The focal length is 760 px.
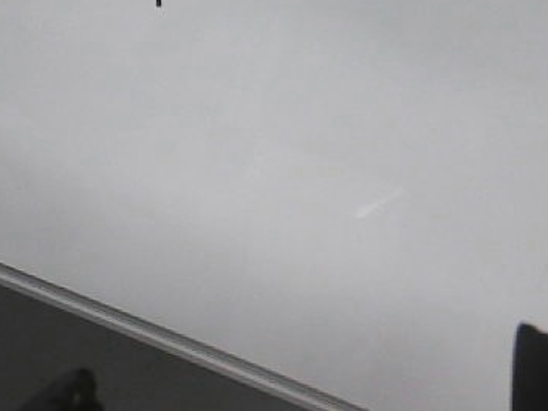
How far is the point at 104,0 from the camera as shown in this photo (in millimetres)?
376

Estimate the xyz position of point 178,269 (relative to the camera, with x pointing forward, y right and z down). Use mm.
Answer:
(454, -56, 38)

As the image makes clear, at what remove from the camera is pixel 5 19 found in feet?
1.32

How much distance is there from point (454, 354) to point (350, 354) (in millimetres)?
61

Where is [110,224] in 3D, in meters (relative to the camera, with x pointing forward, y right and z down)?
(0.454, -0.096, 0.011)

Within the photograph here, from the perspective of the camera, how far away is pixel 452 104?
0.34 m

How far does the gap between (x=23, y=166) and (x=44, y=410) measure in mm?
377

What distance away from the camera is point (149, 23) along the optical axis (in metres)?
0.37

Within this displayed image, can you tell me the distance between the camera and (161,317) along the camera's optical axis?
482 mm

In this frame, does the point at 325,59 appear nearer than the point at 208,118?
Yes

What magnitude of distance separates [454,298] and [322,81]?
5.28 inches

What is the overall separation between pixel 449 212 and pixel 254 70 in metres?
0.12

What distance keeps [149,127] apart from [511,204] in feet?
0.62

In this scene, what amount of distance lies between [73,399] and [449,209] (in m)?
0.29

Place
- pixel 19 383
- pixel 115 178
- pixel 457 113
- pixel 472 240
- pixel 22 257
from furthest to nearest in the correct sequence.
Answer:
pixel 19 383 → pixel 22 257 → pixel 115 178 → pixel 472 240 → pixel 457 113

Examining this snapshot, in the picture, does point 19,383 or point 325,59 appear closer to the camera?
point 325,59

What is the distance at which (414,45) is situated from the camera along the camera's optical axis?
0.33 meters

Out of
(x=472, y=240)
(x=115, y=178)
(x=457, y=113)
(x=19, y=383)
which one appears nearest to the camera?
(x=457, y=113)

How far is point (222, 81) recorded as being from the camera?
37.6 centimetres

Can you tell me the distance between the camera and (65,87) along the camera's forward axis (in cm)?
41.2

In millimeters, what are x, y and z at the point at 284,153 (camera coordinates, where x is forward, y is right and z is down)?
(385, 5, -26)

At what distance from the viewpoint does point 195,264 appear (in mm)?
447

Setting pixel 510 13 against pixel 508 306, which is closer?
pixel 510 13
